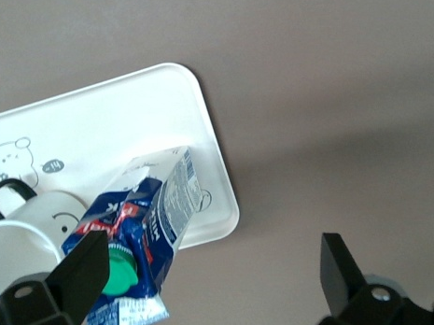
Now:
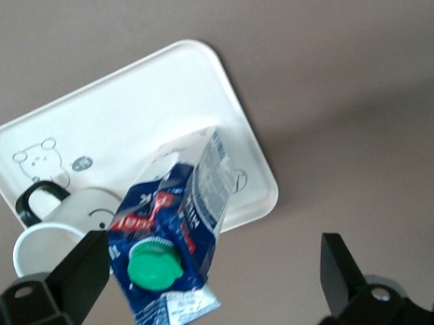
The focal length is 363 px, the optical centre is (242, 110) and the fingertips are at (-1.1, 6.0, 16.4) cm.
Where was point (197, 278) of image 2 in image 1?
[151, 287]
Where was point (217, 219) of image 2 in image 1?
[177, 234]
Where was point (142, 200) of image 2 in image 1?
[109, 208]
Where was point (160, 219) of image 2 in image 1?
[123, 227]
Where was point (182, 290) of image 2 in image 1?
[135, 298]
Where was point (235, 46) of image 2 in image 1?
[216, 74]
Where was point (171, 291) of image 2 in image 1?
[124, 297]
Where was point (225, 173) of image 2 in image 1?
[191, 191]
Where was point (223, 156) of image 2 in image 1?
[191, 175]
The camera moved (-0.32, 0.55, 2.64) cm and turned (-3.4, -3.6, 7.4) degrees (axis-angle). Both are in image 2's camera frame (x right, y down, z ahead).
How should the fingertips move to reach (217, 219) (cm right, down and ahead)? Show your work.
Match in image 1: (177, 234)
Lens distortion: small
With the camera's turn undone = (177, 234) rotated by (3.4, 3.6, -7.4) degrees = (216, 215)
Parallax in y = 215 - 219 = -4 px, too small to triangulate
Estimated depth ≈ 31.8 cm
Right of the camera = (x - centre x) · depth / focal length = (217 - 242) · 31.8 / 363 = -2.2 cm
Down from the camera = (y - centre y) · depth / focal length = (219 - 110) · 31.8 / 363 = 9.5 cm
From the fingertips = (right, down, depth) - fingertips = (-2.2, 9.5, 31.8) - (-1.1, 6.0, 16.4) = (-1.1, 3.5, 15.4) cm
Would closing now pinch that exact spot? no
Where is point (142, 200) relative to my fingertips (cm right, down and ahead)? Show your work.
Match in image 1: (109, 208)
Lens distortion: small
With the camera's turn undone = (109, 208) rotated by (3.4, 3.6, -7.4) degrees = (148, 198)
Parallax in x = 148 - 142 = 6 px, too small to triangulate
Estimated depth ≈ 28.5 cm
Right of the camera = (x - centre x) · depth / focal length = (142 - 242) · 28.5 / 363 = -7.9 cm
Down from the camera = (y - centre y) · depth / focal length = (200 - 110) · 28.5 / 363 = 7.1 cm
From the fingertips = (right, down, depth) - fingertips = (-7.9, 7.1, 28.5) - (-1.1, 6.0, 16.4) = (-6.8, 1.1, 12.1) cm
Would closing now pinch that exact spot? no
